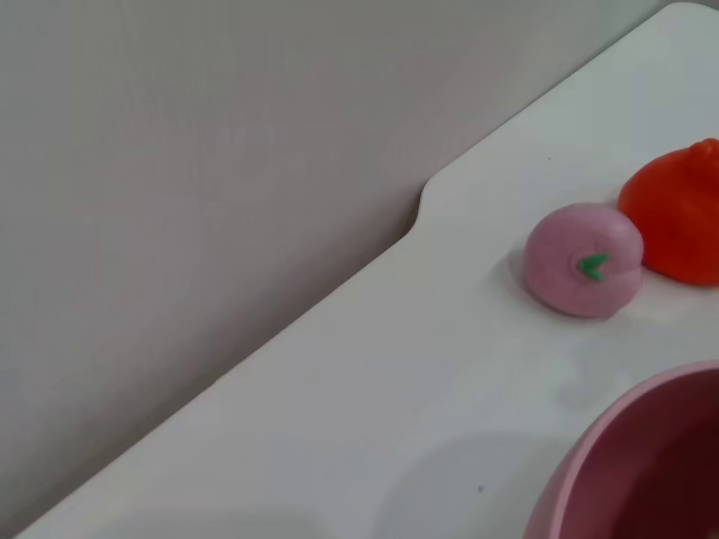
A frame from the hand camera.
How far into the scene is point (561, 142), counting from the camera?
499 mm from the camera.
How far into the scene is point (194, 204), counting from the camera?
307 mm from the camera.
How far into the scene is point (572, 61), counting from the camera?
548 mm from the camera.
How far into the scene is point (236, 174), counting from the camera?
317 mm from the camera.
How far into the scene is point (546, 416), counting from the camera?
348 mm from the camera.
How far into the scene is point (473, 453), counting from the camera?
333 mm from the camera.
